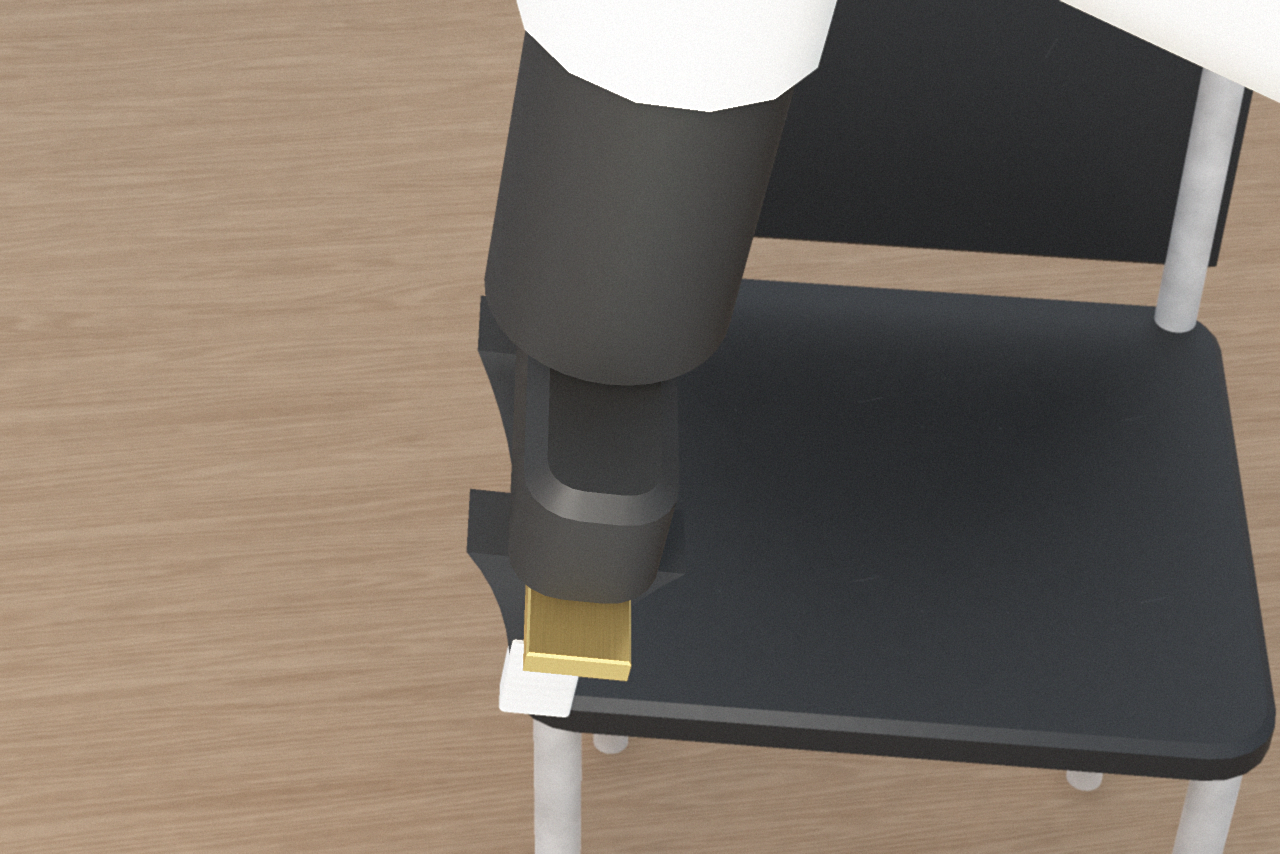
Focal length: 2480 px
Looking through the camera, the spot at (x=475, y=196) is about 2.59 meters away.
The spot at (x=1183, y=0) and the spot at (x=475, y=196) sit about 2.32 meters from each other.
Between the spot at (x=104, y=407) and the spot at (x=1111, y=34), the distance is 1.12 meters.
Comparing the spot at (x=1111, y=34) with the spot at (x=1275, y=52), the object at greater depth is the spot at (x=1111, y=34).
The spot at (x=1100, y=452) lies at roughly 1.58 meters from the camera.
Given the spot at (x=104, y=407) and the spot at (x=1211, y=510), the farther one from the lens is the spot at (x=104, y=407).
